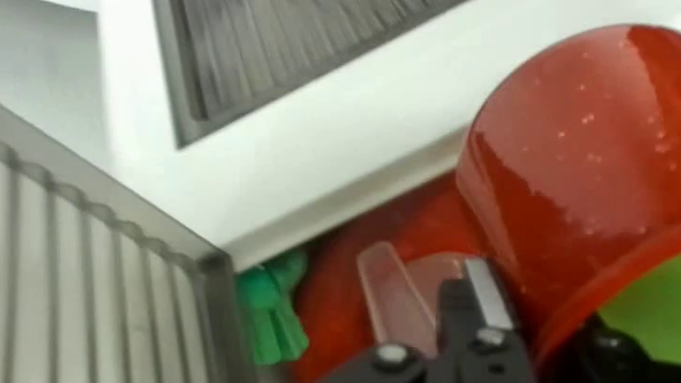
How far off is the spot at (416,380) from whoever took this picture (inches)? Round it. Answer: 4 inches
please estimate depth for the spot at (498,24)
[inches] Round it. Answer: 11 inches
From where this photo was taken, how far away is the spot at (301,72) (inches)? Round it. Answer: 12 inches
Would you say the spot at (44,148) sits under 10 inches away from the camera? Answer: Yes
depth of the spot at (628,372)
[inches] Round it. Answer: 5 inches
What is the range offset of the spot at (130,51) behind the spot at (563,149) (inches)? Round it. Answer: 9 inches
